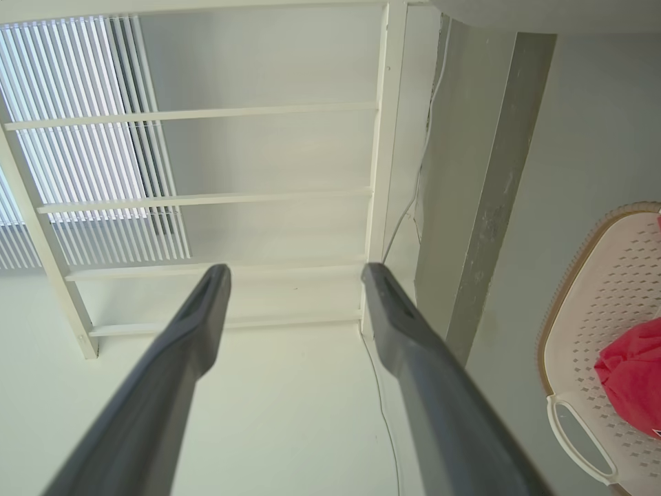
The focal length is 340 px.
Quick one: the point at (146, 304) or the point at (616, 339), which is farther out from the camera? point at (146, 304)
How far does the camera sit from the point at (74, 362) in inches? Digits only. 36.9
Is distance camera to the point at (39, 226) smaller than 71 inches? Reply YES or NO. YES.
what is distance between the point at (272, 352) and the point at (74, 362)
Measure in inches. Digits only. 24.4
